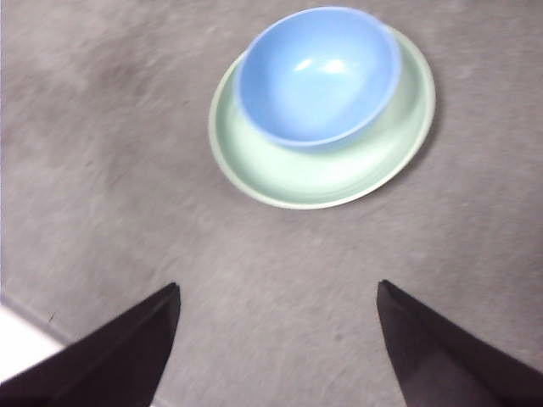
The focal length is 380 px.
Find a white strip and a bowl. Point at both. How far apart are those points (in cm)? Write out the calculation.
White strip: at (17, 348), depth ≈ 35.5 cm
Bowl: at (318, 71), depth ≈ 39.0 cm
Gap across the image ≈ 39.0 cm
Depth gap = 39.0 - 35.5 = 3.5 cm
Total distance = sqrt(gap across the image^2 + depth gap^2) = sqrt(39.0^2 + 3.5^2) = 39.2 cm
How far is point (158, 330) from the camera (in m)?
0.104
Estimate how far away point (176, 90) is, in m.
0.425
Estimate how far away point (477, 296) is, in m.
0.285
